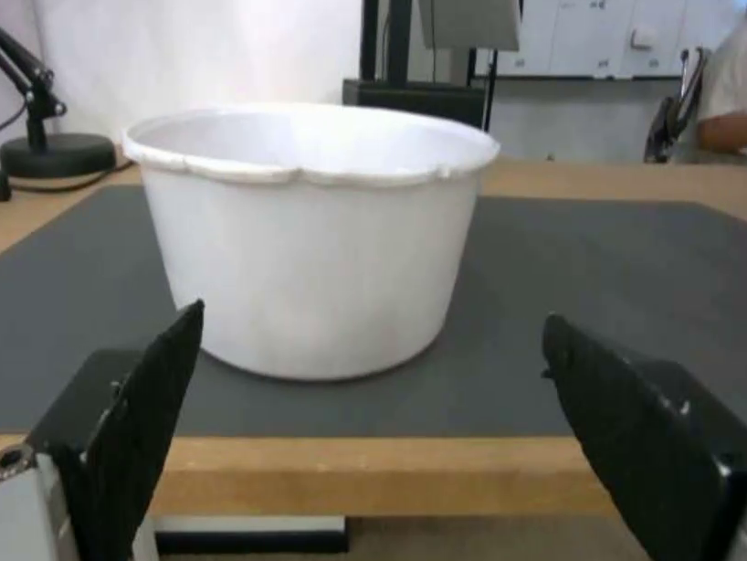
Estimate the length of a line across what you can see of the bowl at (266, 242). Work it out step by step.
Actual span ≈ 18.0 cm
Edges: (158, 242), (465, 242)
Apparent span = 465 − 158 = 307 px
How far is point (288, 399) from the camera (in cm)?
24.7
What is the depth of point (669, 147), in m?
2.057
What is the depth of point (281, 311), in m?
0.238
